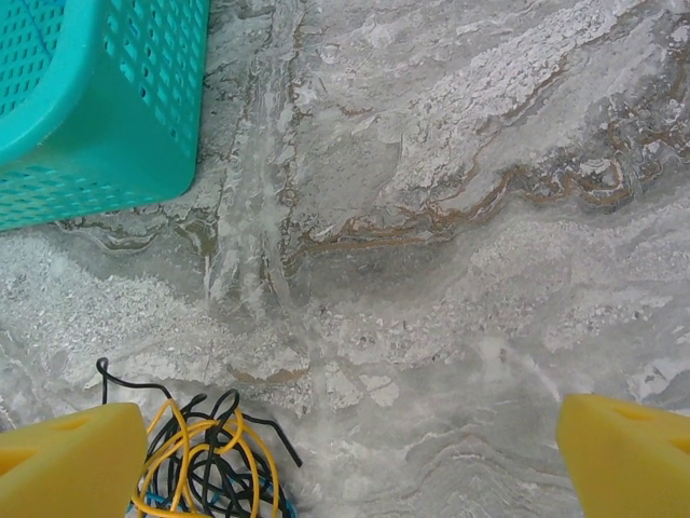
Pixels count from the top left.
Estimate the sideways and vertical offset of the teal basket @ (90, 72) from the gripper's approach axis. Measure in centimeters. Move 7.4cm left and 6.9cm up.
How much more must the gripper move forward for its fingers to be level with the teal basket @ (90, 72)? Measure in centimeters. The teal basket @ (90, 72) is 6.1cm ahead.
